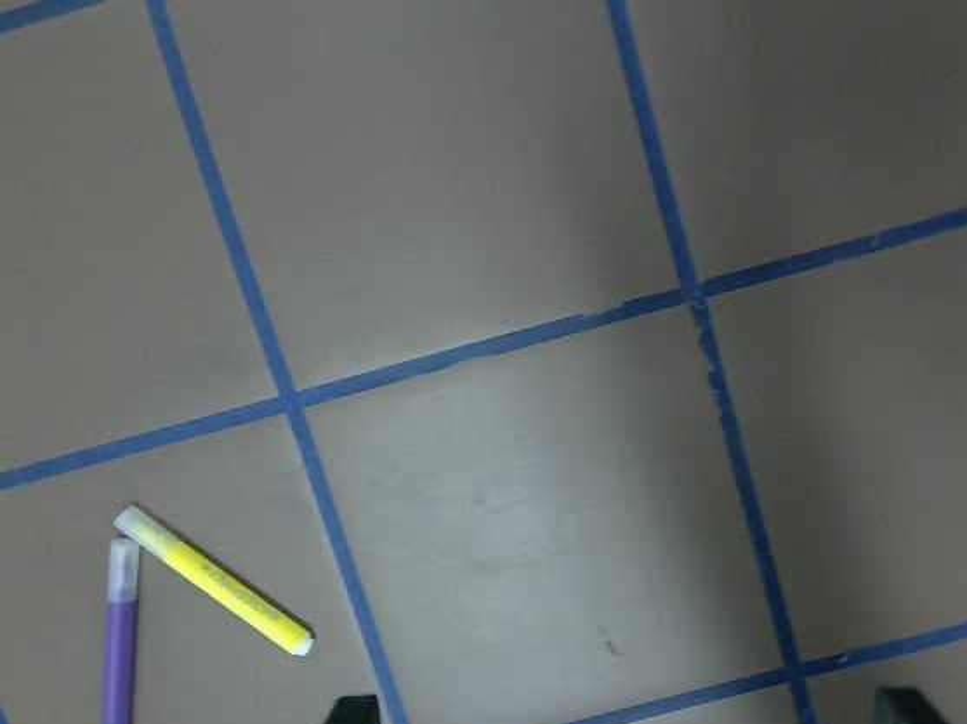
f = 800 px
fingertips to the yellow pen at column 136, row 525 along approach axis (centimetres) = 30
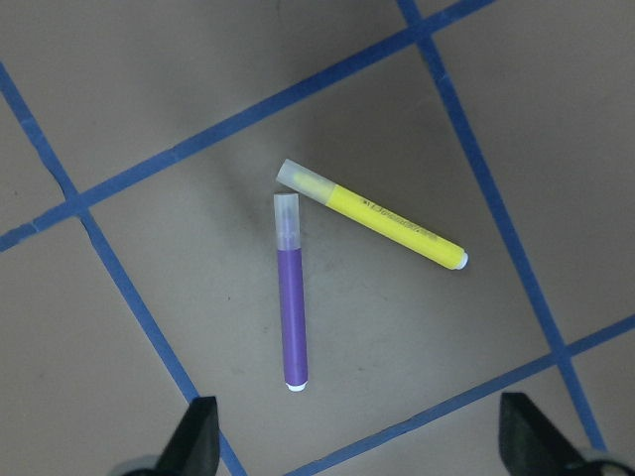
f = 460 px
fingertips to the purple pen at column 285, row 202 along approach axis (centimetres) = 14
